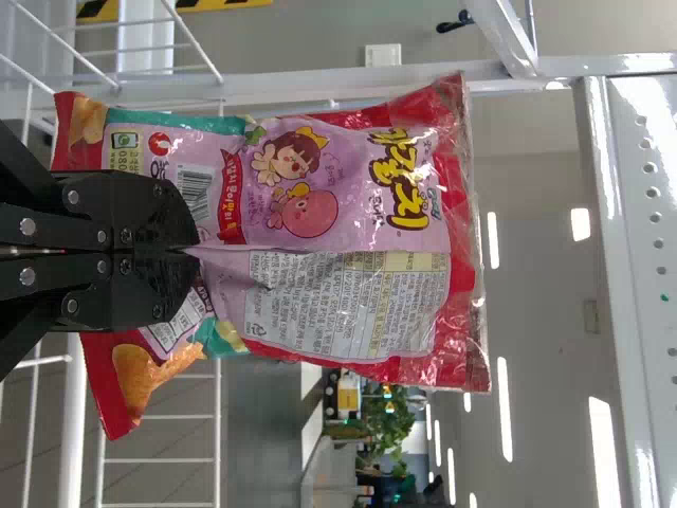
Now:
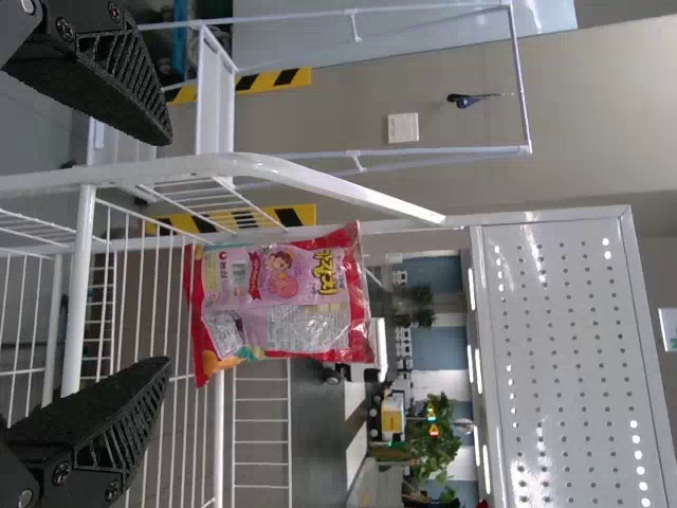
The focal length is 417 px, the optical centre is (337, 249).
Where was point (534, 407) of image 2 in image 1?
out of view
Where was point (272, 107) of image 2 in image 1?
[223, 29]
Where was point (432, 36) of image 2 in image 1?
out of view
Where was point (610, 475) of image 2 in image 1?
out of view
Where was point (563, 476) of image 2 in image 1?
out of view
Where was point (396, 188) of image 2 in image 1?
hidden
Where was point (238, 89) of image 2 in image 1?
[179, 6]
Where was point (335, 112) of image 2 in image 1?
[301, 39]
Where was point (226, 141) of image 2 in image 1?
[163, 64]
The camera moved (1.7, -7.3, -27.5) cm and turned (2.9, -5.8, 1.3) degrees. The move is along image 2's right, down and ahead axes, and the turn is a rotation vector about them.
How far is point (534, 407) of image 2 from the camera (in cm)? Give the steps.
Same point in image 1: out of view, so can't triangulate
Depth ≈ 48.1 cm
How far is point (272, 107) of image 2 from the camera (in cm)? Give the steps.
Same point in image 1: (223, 29)
Lens distortion: small
With the camera's turn undone = (223, 29) rotated by (-2.9, 5.8, -1.3) degrees = (265, 62)
Shift in y = 62 − 107 = -45 px
Pixels from centre = 62 − 249 = -187 px
Depth = (focal length × move down − pixels from centre × move ahead) / shift = (417 × (-7.3) − (-187) × (-27.5)) / (-45) = (-3044.1 − 5142.5) / (-45) = -8186.6 / (-45) = 181.9 cm
